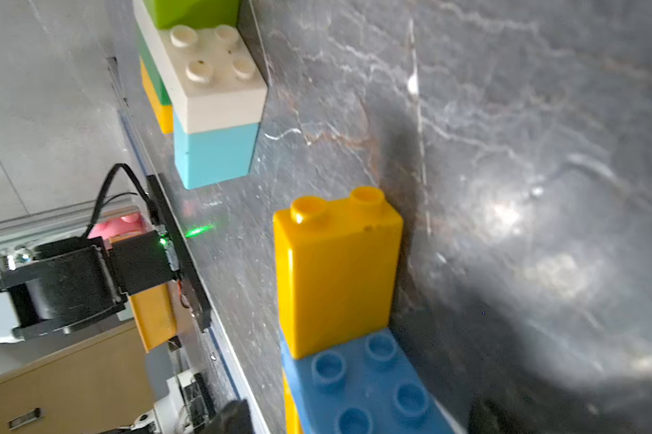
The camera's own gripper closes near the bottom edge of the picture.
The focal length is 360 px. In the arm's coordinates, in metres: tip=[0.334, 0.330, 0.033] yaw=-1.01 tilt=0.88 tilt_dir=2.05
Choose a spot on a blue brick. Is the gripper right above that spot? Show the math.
Blue brick: pixel (403, 401)
Going straight down, the gripper lands at: (366, 416)
Gap right in the picture ≈ 0.005 m
Gap up in the picture ≈ 0.004 m
Picture right, in the arm's axes = (cos(yaw), sin(yaw)) = (cos(-1.01), sin(-1.01)) = (0.532, -0.847)
Picture up, in the arm's axes = (-sin(yaw), cos(yaw)) = (0.847, 0.532)
Move = gap right × picture right + gap up × picture up = 0.005 × (0.532, -0.847) + 0.004 × (0.847, 0.532) = (0.006, -0.002) m
New position = tip + move = (0.334, 0.330) + (0.006, -0.002) = (0.340, 0.328) m
Length of the move = √(0.006² + (-0.002)²) = 0.006 m
Lined up (within 0.02 m)? 0.006 < 0.02, so yes
